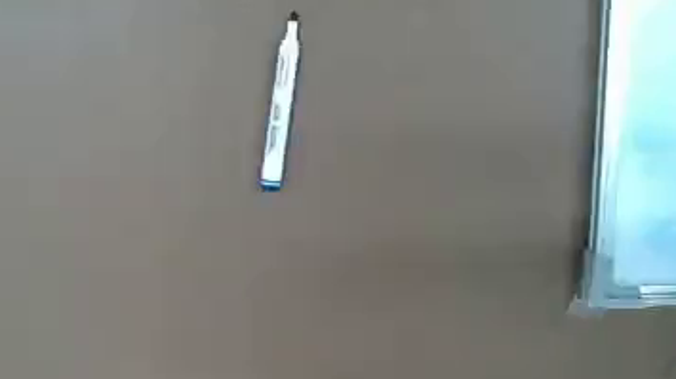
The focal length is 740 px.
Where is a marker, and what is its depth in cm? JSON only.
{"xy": [290, 50], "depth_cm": 56.7}
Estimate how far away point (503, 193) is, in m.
0.59
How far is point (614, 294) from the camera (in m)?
0.59
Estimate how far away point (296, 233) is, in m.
0.60
